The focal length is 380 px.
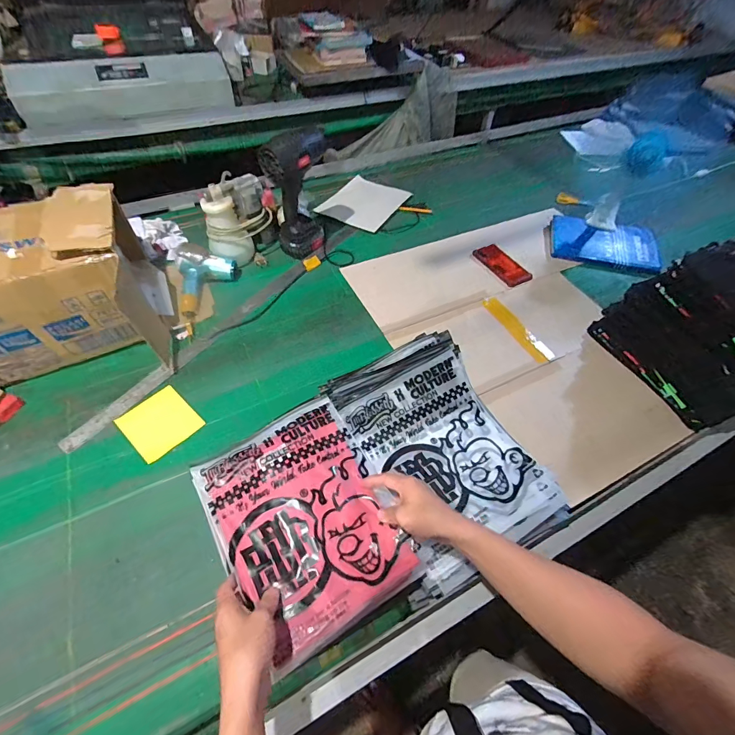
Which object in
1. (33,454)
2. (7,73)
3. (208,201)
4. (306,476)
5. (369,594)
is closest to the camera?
(369,594)

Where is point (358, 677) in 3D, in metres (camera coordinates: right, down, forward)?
(-0.012, 0.418, 0.507)

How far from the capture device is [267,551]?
509 mm

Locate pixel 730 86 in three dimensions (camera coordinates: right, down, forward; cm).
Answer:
(154.3, -119.5, 159.5)

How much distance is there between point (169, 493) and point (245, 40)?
2260mm

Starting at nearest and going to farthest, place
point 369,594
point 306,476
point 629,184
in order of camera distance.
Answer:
point 369,594
point 306,476
point 629,184

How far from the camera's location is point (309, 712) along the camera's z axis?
484 millimetres

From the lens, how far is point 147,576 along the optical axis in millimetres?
559

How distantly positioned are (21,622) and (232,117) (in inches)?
72.79

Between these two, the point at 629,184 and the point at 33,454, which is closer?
the point at 33,454

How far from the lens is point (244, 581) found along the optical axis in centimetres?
48.6

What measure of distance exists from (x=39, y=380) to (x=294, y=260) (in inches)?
23.96

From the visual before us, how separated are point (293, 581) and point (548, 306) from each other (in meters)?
0.819

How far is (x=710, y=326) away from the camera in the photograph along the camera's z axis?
26.49 inches

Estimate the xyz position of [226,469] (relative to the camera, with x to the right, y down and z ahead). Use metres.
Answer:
(-0.216, 0.157, 0.575)

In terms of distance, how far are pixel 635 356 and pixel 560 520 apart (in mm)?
415

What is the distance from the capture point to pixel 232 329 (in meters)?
0.860

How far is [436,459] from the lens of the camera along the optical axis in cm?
65.3

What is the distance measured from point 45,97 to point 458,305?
5.623ft

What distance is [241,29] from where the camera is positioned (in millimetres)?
1935

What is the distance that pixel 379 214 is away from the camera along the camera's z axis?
112.1cm
